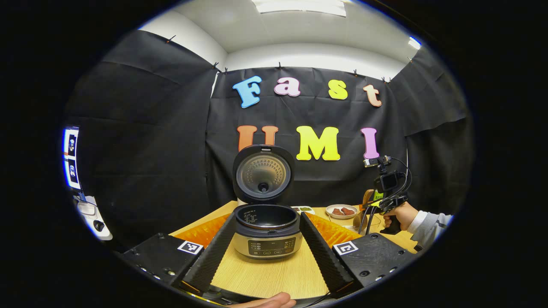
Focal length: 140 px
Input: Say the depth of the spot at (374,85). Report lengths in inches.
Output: 33.1
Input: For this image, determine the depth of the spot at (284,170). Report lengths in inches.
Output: 19.1
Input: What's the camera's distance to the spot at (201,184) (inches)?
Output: 36.5
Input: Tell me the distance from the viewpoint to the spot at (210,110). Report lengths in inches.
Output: 39.7
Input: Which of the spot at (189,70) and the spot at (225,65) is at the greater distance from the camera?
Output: spot at (225,65)
